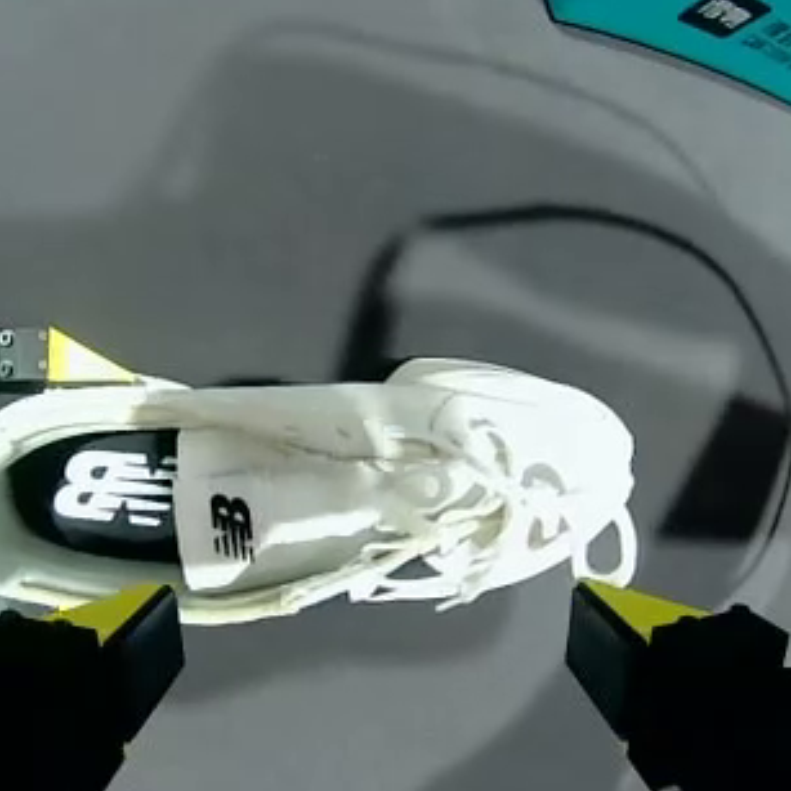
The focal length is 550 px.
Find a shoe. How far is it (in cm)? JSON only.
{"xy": [447, 483], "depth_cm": 18.0}
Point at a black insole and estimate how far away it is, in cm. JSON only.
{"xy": [96, 495], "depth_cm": 19.1}
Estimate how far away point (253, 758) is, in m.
0.246
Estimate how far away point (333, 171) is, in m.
0.255
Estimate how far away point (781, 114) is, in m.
0.351
